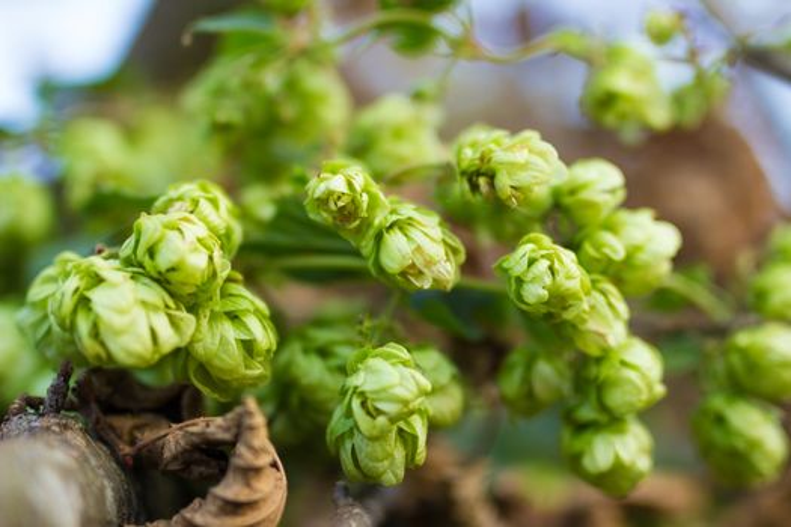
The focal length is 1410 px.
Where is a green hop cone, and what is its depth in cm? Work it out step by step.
Pixel: (113, 313)
Edges: (33, 285), (189, 341)
Size in pixels = √((189 − 33)² + (341 − 285)²) = 166 px
Real size ≈ 3.4 cm
Depth = focal length × real size / size in pixels = 1410 × 3.4 / 166 = 28.9 cm
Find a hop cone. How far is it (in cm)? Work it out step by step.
Pixel: (381, 416)
Edges: (372, 482), (390, 344)
Size in pixels = √((390 − 372)² + (482 − 344)²) = 139 px
Real size ≈ 3.0 cm
Depth = focal length × real size / size in pixels = 1410 × 3.0 / 139 = 30.4 cm
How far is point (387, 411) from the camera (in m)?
0.297
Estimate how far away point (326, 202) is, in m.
0.313
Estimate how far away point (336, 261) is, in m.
0.369
